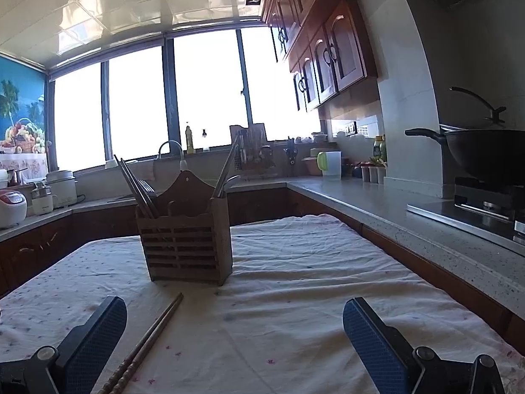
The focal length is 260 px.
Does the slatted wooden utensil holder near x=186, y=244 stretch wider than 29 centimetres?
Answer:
Nope
